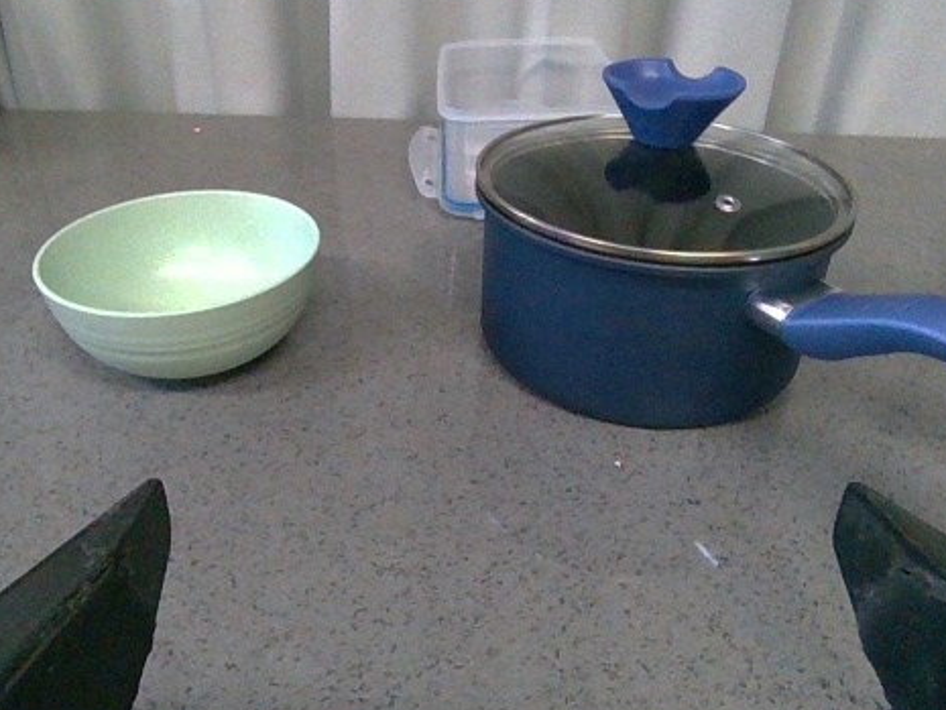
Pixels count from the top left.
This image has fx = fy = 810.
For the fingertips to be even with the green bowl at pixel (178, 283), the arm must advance 0.321 meters.
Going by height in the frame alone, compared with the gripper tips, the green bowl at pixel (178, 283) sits higher.
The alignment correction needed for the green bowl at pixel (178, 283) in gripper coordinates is 0.142 meters left and 0.136 meters down.
